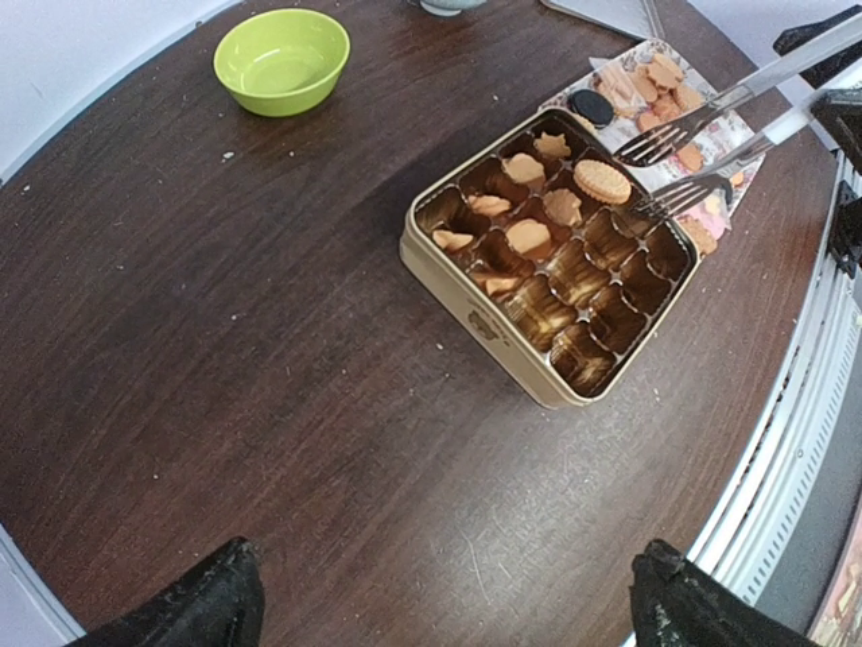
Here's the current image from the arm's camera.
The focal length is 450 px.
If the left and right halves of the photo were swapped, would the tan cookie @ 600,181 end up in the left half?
yes

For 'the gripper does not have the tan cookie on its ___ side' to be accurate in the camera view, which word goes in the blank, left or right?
left

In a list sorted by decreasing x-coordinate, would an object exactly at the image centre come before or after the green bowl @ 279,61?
before

